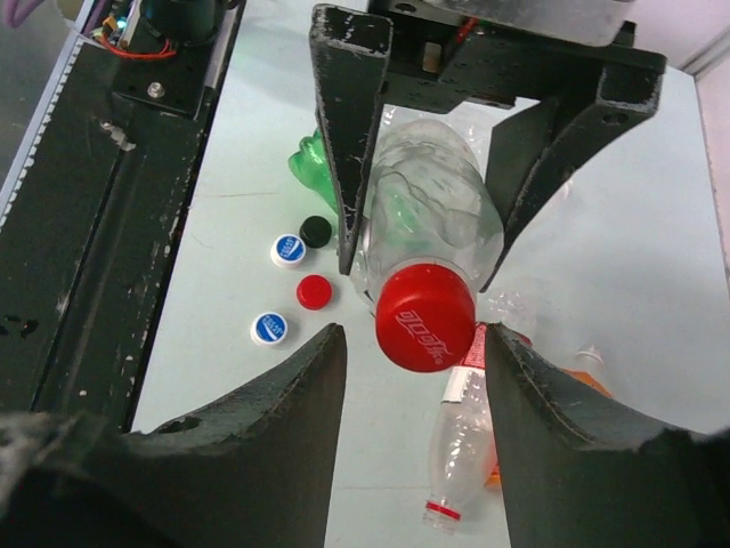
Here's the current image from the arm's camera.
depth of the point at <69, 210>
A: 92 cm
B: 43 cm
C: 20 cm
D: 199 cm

B

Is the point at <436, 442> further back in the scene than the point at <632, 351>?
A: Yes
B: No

B

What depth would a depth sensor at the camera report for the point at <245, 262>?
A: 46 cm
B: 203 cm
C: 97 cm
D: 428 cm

A

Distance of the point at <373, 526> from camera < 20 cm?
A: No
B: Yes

A

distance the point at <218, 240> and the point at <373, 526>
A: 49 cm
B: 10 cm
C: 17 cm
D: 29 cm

D

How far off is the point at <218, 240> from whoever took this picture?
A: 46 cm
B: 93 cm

A

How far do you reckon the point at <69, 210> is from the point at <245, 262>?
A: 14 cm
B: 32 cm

A

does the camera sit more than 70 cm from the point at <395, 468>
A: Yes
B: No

B

